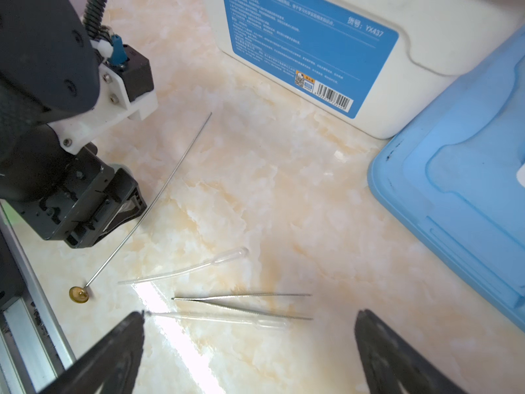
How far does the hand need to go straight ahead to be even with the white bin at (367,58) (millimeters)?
159 millimeters.

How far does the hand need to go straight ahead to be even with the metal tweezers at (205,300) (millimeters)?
96 millimeters.

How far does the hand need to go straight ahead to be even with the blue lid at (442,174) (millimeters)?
156 millimeters.

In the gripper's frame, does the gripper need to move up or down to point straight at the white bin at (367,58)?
Up.

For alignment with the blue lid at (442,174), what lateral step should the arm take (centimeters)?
Right 21 centimeters.

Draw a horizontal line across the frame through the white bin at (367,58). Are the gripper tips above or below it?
Below.

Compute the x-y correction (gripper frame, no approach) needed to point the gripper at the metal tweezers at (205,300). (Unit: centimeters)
Left 4 centimeters, then down 10 centimeters.

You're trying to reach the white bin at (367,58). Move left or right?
Right.

